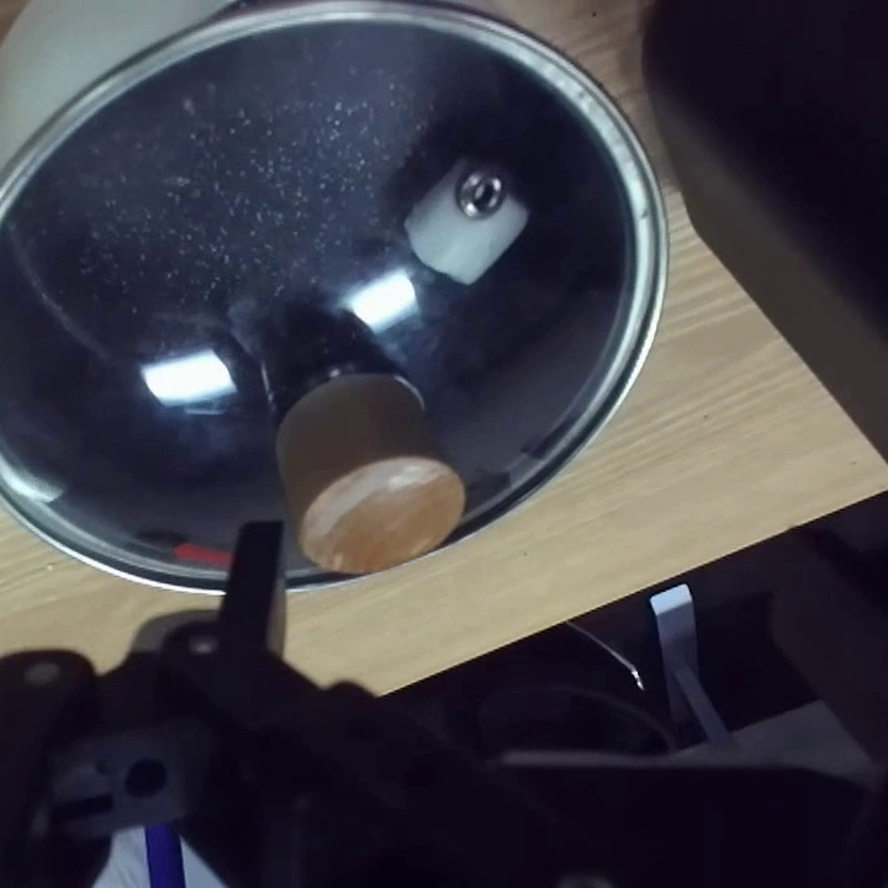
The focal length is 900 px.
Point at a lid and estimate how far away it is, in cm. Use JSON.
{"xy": [338, 199], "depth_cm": 18.1}
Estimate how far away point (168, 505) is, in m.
0.23
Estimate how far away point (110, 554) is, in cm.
23.4
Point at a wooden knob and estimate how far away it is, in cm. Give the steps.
Position in the image: (376, 495)
Edges: (318, 388), (404, 561)
Size in the image = sqrt((404 - 318)^2 + (561 - 388)^2) = 193 px
Physical size: about 4.0 cm
Distance from the camera = focal length * physical size / size in the image = 900 * 4.0 / 193 = 18.7 cm
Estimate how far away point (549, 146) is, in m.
0.18
